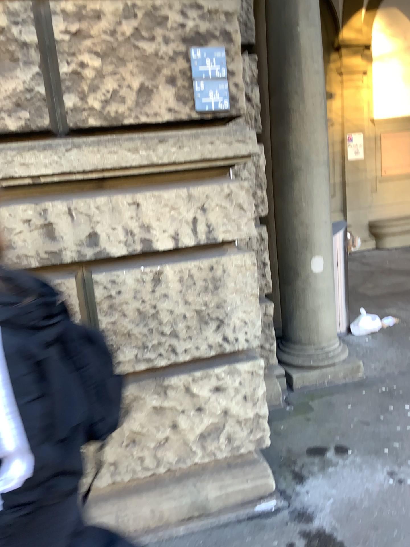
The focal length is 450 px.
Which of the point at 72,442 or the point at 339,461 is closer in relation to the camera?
the point at 72,442

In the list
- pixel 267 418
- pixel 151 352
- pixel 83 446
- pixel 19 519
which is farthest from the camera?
pixel 267 418

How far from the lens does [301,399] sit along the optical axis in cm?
313

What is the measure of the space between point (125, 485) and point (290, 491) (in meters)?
0.82

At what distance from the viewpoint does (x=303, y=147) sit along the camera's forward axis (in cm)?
313

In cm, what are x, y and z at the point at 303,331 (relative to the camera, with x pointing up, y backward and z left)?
(-48, -338, -74)

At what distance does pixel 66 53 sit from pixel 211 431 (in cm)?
170

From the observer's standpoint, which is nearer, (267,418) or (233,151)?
(233,151)

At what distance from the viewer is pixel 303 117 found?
10.1ft

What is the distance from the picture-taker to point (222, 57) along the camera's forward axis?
1.80 metres

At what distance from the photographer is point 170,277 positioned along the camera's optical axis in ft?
6.28

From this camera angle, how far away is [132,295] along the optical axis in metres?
1.88

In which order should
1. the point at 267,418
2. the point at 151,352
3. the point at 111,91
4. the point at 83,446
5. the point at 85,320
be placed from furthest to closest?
1. the point at 267,418
2. the point at 151,352
3. the point at 111,91
4. the point at 83,446
5. the point at 85,320

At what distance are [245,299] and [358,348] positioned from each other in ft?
7.45

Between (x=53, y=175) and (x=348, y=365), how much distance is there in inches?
104

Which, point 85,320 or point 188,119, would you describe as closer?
point 85,320

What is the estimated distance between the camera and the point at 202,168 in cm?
193

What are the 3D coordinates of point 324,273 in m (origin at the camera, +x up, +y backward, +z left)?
(-0.05, -3.39, -0.90)

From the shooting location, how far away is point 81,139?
1729 mm

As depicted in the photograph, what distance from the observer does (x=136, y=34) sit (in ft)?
5.63

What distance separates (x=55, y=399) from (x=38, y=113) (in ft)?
3.69

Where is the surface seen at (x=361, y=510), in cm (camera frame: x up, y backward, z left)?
(-112, -208, -72)

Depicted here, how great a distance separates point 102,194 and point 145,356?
71cm
